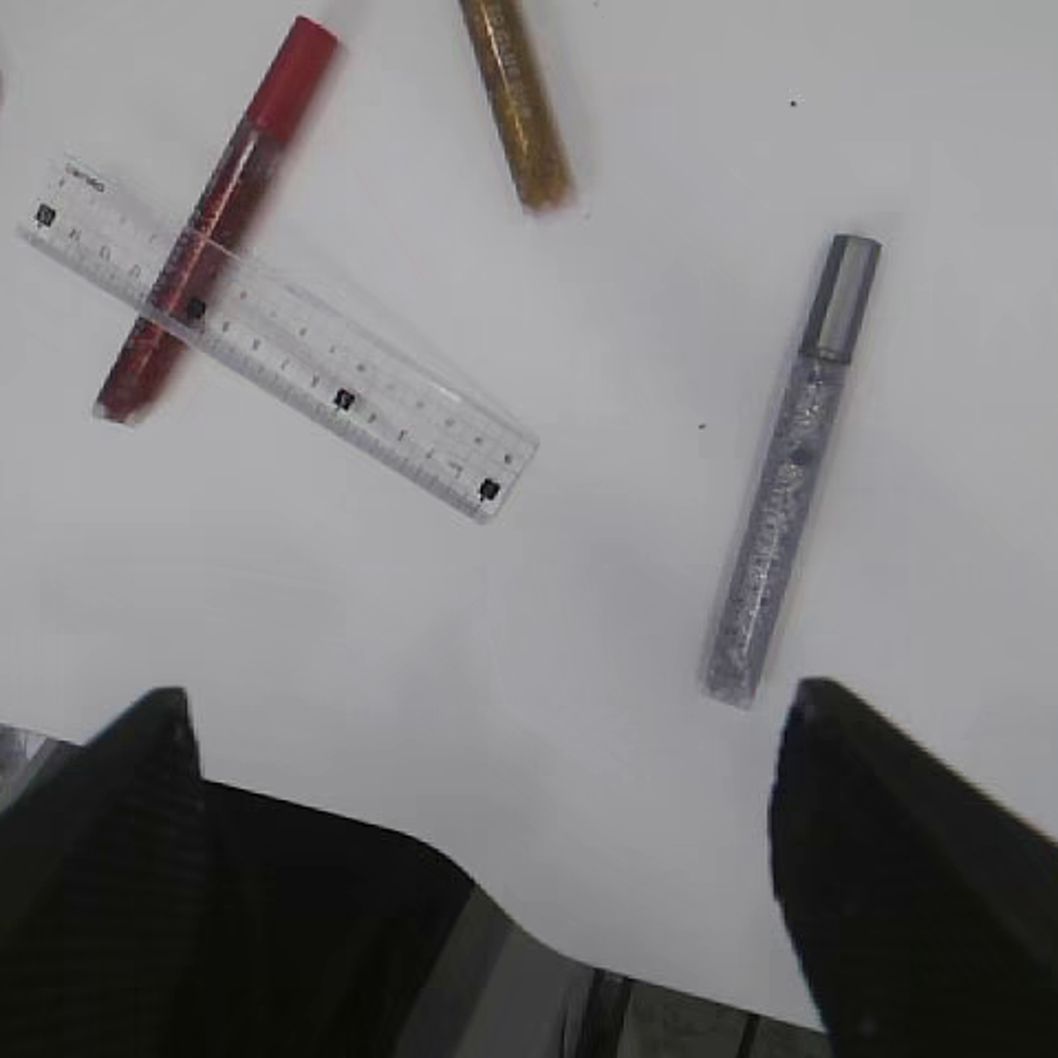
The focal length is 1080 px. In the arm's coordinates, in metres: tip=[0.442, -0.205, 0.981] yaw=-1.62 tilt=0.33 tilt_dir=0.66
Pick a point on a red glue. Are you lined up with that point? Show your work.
Red glue: at (217, 217)
Going straight down, the gripper lands at: (615, 459)
Gap right in the picture: about -0.114 m
Gap up in the picture: about 0.067 m
Picture right, in the arm's axes = (cos(yaw), sin(yaw)) = (cos(-1.62), sin(-1.62)) = (-0.049, -0.999)
Picture up, in the arm's axes = (-sin(yaw), cos(yaw)) = (0.999, -0.049)
Move = gap right * picture right + gap up * picture up = -0.114 * (-0.049, -0.999) + 0.067 * (0.999, -0.049) = (0.073, 0.111) m
New position = tip + move = (0.442, -0.205) + (0.073, 0.111) = (0.515, -0.094) m
Distance to move = sqrt(0.073^2 + 0.111^2) = 0.133 m
Lined up (within 0.02 m)? 0.133 >= 0.02, so no
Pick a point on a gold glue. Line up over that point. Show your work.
Gold glue: at (514, 93)
Going straight down, the gripper lands at: (615, 459)
Gap right in the picture: about -0.029 m
Gap up in the picture: about 0.099 m
Picture right, in the arm's axes = (cos(yaw), sin(yaw)) = (cos(-1.62), sin(-1.62)) = (-0.049, -0.999)
Picture up, in the arm's axes = (-sin(yaw), cos(yaw)) = (0.999, -0.049)
Move = gap right * picture right + gap up * picture up = -0.029 * (-0.049, -0.999) + 0.099 * (0.999, -0.049) = (0.100, 0.024) m
New position = tip + move = (0.442, -0.205) + (0.100, 0.024) = (0.542, -0.181) m
Distance to move = sqrt(0.100^2 + 0.024^2) = 0.103 m
Lined up before moving (within 0.02 m)? 0.103 >= 0.02, so no
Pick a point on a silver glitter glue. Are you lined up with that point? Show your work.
Silver glitter glue: at (790, 468)
Going straight down, the gripper lands at: (615, 459)
Gap right in the picture: about 0.047 m
Gap up in the picture: about 0.001 m
Picture right, in the arm's axes = (cos(yaw), sin(yaw)) = (cos(-1.62), sin(-1.62)) = (-0.049, -0.999)
Picture up, in the arm's axes = (-sin(yaw), cos(yaw)) = (0.999, -0.049)
Move = gap right * picture right + gap up * picture up = 0.047 * (-0.049, -0.999) + 0.001 * (0.999, -0.049) = (-0.001, -0.047) m
New position = tip + move = (0.442, -0.205) + (-0.001, -0.047) = (0.441, -0.252) m
Distance to move = sqrt((-0.001)^2 + (-0.047)^2) = 0.047 m
Lined up (within 0.02 m)? 0.047 >= 0.02, so no
